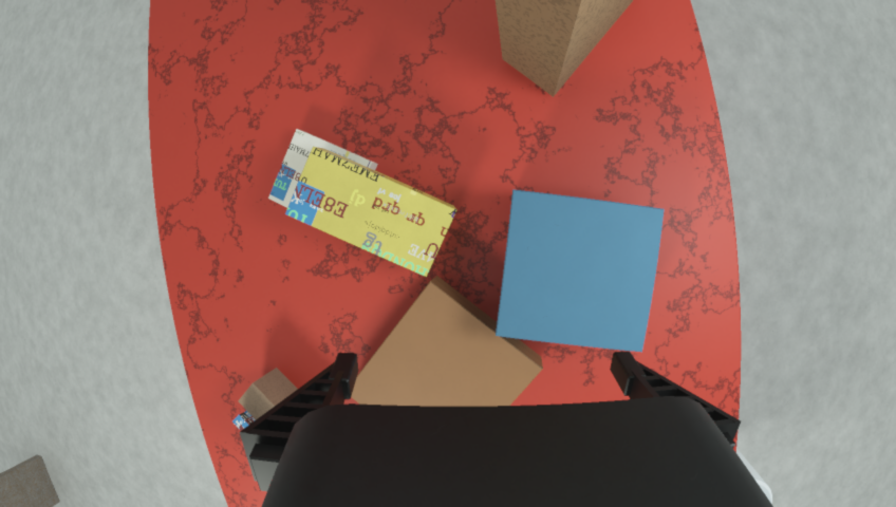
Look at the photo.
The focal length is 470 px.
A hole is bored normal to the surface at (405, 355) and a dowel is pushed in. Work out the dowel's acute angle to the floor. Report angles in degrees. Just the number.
90
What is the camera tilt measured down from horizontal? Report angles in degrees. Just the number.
80
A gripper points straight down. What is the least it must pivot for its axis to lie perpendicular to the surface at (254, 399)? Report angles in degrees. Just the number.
0
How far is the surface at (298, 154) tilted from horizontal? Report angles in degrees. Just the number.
0
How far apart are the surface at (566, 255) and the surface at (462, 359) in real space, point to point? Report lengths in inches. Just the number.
5.0
